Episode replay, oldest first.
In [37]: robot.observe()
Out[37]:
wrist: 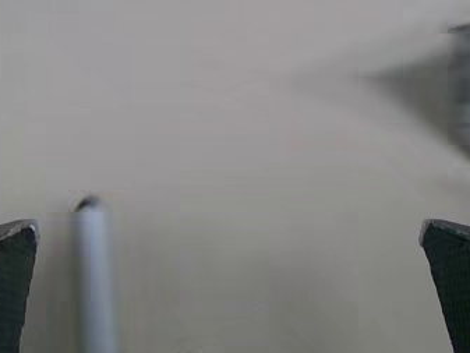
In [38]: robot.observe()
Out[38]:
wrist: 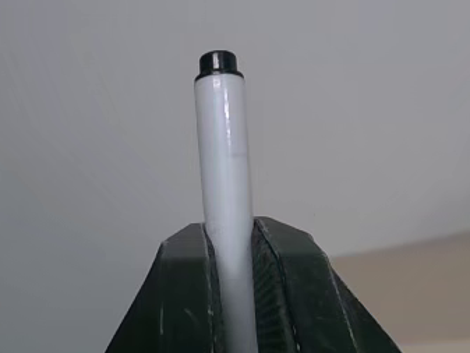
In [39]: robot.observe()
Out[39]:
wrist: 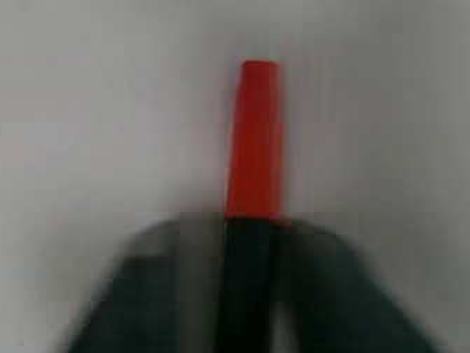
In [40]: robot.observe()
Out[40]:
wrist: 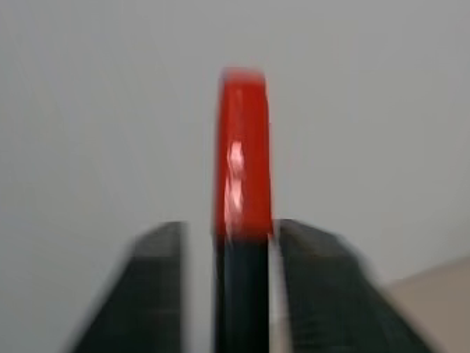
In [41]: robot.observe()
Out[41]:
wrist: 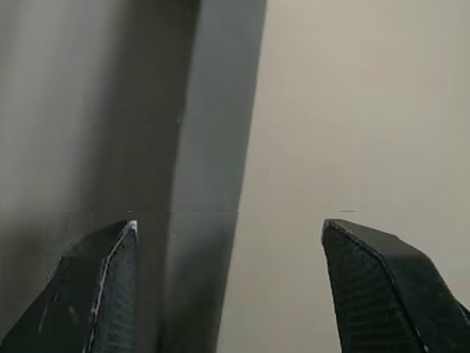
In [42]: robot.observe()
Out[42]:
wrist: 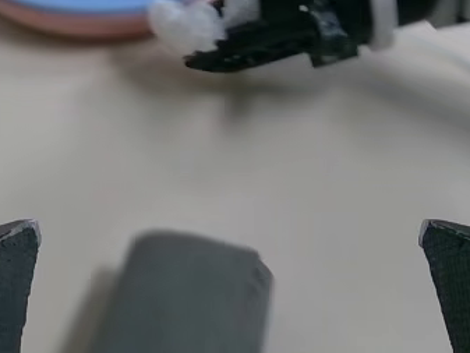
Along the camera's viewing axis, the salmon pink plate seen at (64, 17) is 33.0 centimetres out.
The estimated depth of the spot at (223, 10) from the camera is 32.2 centimetres.
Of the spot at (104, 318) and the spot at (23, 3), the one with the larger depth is the spot at (23, 3).
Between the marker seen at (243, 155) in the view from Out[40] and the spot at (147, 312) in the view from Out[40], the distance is 4.0 centimetres.
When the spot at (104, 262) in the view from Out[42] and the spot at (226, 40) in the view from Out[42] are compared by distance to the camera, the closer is the spot at (104, 262) in the view from Out[42].
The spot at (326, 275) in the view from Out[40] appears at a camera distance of 8.0 centimetres.
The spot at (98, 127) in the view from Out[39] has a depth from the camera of 11.0 centimetres.
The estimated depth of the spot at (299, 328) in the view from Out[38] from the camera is 6.5 centimetres.
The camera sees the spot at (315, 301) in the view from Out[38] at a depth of 6.9 centimetres.
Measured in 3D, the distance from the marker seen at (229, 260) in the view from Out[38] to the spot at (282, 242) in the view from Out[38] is 1.3 centimetres.
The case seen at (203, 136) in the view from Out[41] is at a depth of 12.6 centimetres.
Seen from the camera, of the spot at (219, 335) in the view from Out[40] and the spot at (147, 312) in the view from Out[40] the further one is the spot at (219, 335) in the view from Out[40].
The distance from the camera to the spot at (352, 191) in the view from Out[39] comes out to 10.6 centimetres.
